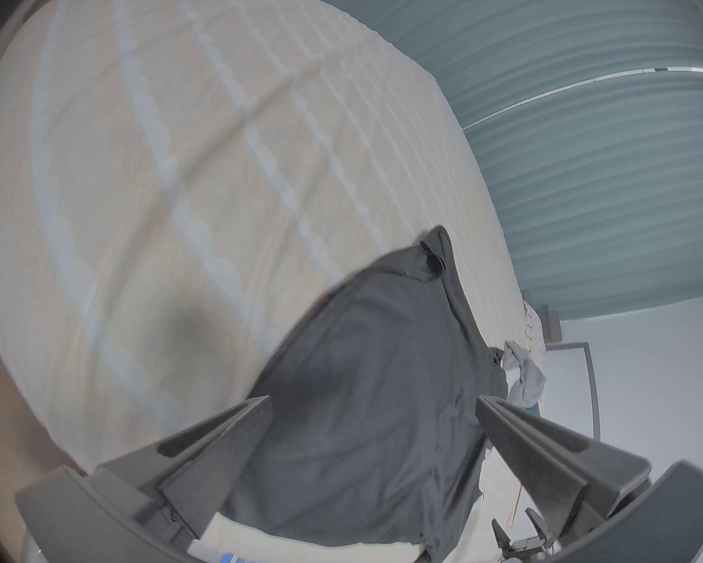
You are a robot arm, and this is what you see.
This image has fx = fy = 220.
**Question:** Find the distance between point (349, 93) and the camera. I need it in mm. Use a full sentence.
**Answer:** From where the picture was taken, point (349, 93) is about 258 mm away.

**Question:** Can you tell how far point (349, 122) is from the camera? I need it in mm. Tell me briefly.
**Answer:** Point (349, 122) lies at roughly 243 mm from the camera.

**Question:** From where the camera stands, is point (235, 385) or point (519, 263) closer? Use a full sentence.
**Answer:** For point (235, 385) versus point (519, 263), closer to the camera is point (235, 385).

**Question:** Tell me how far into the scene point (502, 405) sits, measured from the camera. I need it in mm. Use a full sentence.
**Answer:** The distance from the camera to point (502, 405) comes out to 68 mm.

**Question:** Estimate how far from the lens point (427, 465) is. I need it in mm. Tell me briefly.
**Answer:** By my estimate, point (427, 465) is 216 mm from the camera.

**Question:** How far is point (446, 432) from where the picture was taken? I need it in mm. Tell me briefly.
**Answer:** Along the camera's viewing axis, point (446, 432) is 259 mm out.

